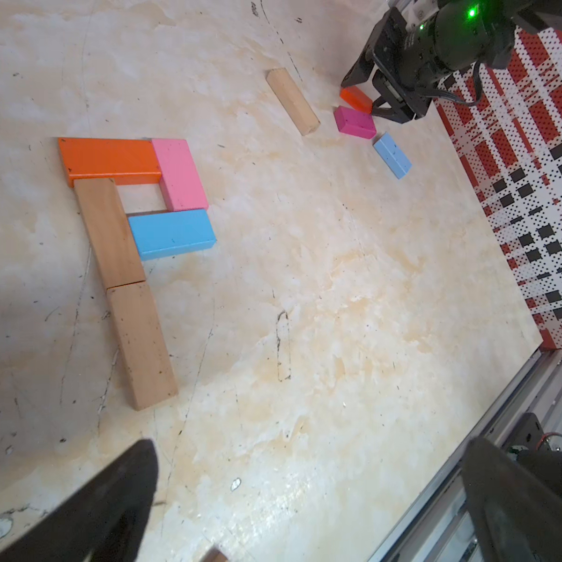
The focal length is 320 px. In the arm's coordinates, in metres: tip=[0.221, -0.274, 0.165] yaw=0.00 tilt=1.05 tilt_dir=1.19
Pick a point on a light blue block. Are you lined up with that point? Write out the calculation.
Light blue block: at (166, 232)
Spot straight below the gripper: (187, 452)
Gap right in the picture: about -0.043 m
Gap up in the picture: about 0.136 m
Picture right, in the arm's axes = (cos(yaw), sin(yaw)) = (cos(0.00), sin(0.00)) = (1.000, 0.000)
Picture up, in the arm's axes = (-sin(yaw), cos(yaw)) = (0.000, 1.000)
Move = gap right * picture right + gap up * picture up = -0.043 * (1.000, 0.000) + 0.136 * (0.000, 1.000) = (-0.043, 0.136) m
New position = tip + move = (0.221, -0.274) + (-0.043, 0.136) = (0.178, -0.138) m
Distance to move = sqrt((-0.043)^2 + 0.136^2) = 0.143 m
Lined up (within 0.02 m)? 0.143 >= 0.02, so no
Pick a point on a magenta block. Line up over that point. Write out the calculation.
Magenta block: at (353, 122)
Spot straight below the gripper: (187, 452)
Gap right in the picture: about 0.145 m
Gap up in the picture: about 0.362 m
Picture right, in the arm's axes = (cos(yaw), sin(yaw)) = (cos(0.00), sin(0.00)) = (1.000, 0.000)
Picture up, in the arm's axes = (-sin(yaw), cos(yaw)) = (0.000, 1.000)
Move = gap right * picture right + gap up * picture up = 0.145 * (1.000, 0.000) + 0.362 * (0.000, 1.000) = (0.145, 0.362) m
New position = tip + move = (0.221, -0.274) + (0.145, 0.362) = (0.366, 0.088) m
Distance to move = sqrt(0.145^2 + 0.362^2) = 0.390 m
Lined up before moving (within 0.02 m)? 0.390 >= 0.02, so no
